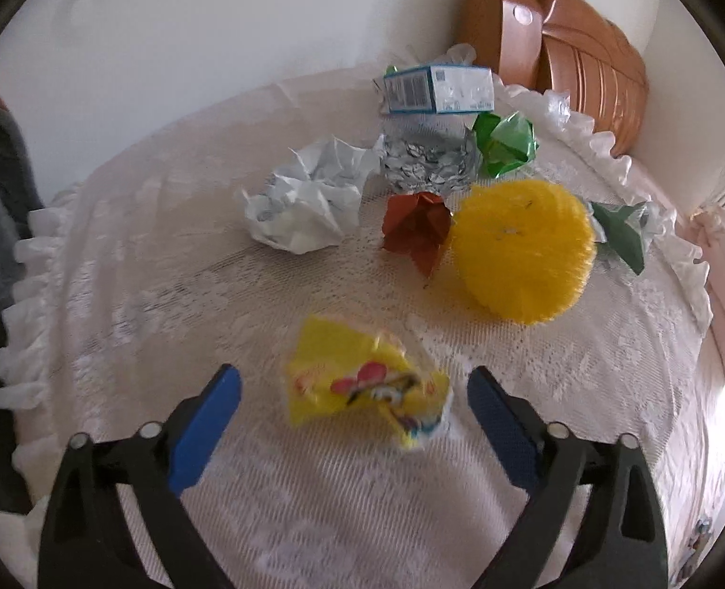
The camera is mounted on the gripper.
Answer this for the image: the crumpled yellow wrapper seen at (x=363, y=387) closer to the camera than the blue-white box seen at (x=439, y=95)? Yep
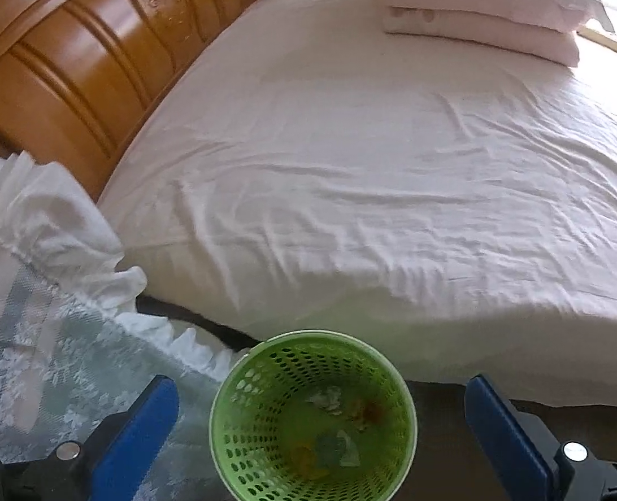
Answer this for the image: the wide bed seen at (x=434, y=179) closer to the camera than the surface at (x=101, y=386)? Nope
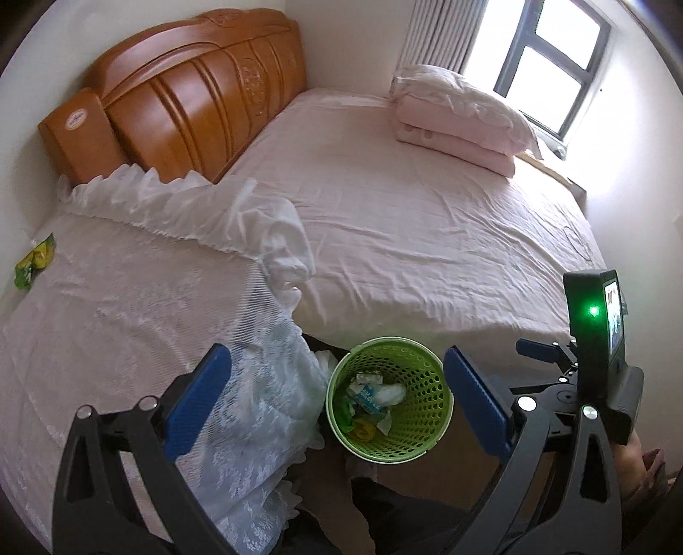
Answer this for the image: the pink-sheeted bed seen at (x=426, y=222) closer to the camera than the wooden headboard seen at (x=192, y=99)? Nope
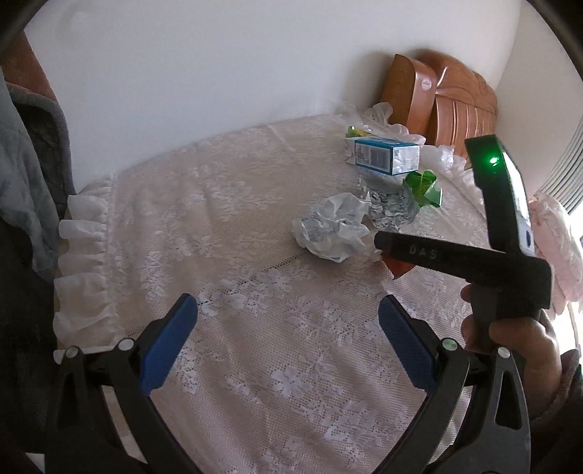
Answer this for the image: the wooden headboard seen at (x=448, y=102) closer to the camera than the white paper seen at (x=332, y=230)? Nope
